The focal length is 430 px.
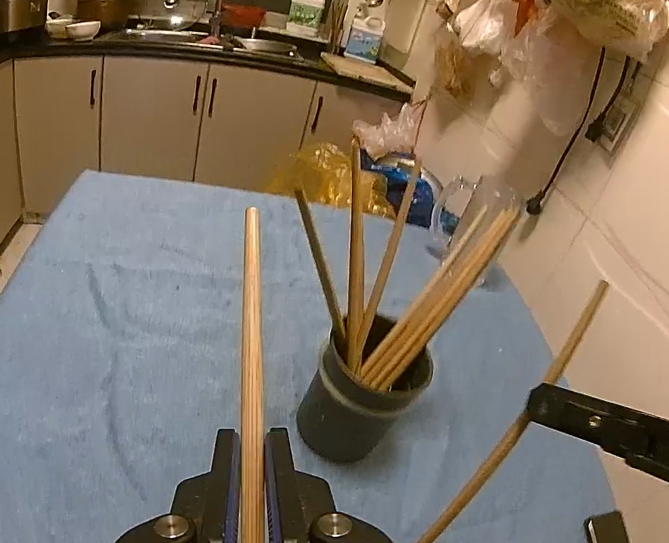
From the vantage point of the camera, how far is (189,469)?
274 millimetres

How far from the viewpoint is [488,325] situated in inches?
22.15

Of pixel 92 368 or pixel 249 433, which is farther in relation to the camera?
pixel 92 368

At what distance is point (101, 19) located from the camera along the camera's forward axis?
1.300 meters

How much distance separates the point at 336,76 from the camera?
1.374 m

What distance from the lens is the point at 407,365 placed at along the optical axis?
318mm

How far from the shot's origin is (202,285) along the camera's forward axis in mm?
438

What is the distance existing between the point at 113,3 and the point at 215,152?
2.612 ft

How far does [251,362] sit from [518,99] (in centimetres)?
98.9

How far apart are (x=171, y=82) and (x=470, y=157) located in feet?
3.191

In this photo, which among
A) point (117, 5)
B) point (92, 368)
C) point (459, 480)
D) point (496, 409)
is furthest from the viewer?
point (117, 5)

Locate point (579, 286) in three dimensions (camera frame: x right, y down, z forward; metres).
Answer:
(0.447, 0.011, 0.683)

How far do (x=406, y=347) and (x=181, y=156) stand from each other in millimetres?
1376

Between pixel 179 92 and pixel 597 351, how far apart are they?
1391 mm

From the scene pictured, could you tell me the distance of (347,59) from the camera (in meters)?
1.599

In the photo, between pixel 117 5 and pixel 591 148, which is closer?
pixel 591 148

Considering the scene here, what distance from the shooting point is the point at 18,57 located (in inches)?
41.21

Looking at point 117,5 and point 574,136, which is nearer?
point 574,136

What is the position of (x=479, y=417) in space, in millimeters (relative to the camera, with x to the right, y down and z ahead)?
(160, 149, 419)

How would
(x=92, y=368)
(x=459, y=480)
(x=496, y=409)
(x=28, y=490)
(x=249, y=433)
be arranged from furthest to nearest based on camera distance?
1. (x=496, y=409)
2. (x=459, y=480)
3. (x=92, y=368)
4. (x=28, y=490)
5. (x=249, y=433)

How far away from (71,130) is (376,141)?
1072 millimetres

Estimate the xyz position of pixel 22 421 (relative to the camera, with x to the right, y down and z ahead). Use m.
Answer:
(-0.235, 0.110, 0.246)

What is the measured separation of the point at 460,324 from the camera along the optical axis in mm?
541
